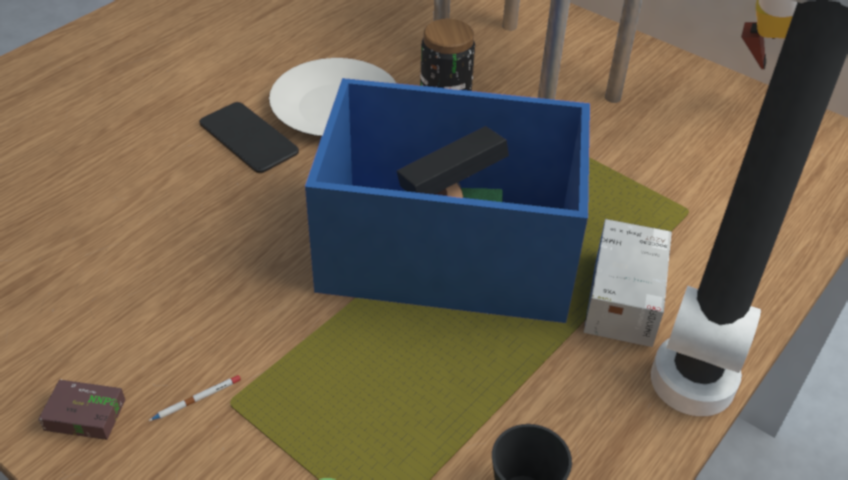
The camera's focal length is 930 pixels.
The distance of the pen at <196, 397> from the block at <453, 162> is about 38.5 cm.
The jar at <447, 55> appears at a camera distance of 127.2 cm.
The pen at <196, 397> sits 99.5 cm from the camera.
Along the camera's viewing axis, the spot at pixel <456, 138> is 115.9 cm out.
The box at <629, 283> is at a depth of 104.9 cm.
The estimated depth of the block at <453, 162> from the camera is 106.5 cm.
